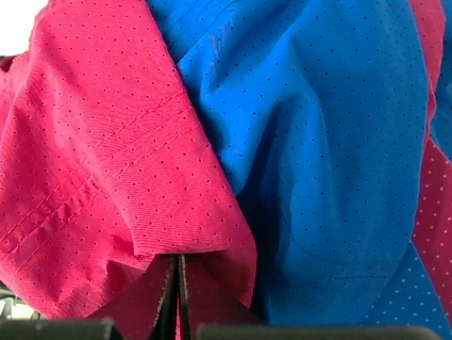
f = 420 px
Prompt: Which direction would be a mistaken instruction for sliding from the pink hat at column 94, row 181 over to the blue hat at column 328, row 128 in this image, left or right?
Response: Left.

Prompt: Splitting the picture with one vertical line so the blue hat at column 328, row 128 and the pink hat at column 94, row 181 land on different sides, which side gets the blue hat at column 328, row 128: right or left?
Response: Right.

